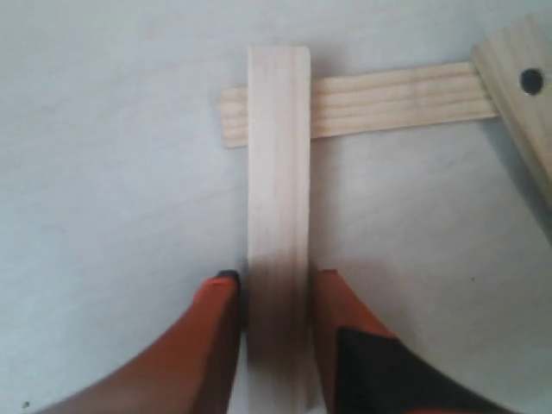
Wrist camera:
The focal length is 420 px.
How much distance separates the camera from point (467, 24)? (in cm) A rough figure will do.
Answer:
14
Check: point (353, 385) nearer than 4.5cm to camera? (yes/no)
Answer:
no
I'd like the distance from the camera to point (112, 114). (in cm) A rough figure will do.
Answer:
13
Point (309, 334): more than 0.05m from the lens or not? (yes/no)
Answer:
yes
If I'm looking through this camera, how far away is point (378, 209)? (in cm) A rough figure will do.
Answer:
13
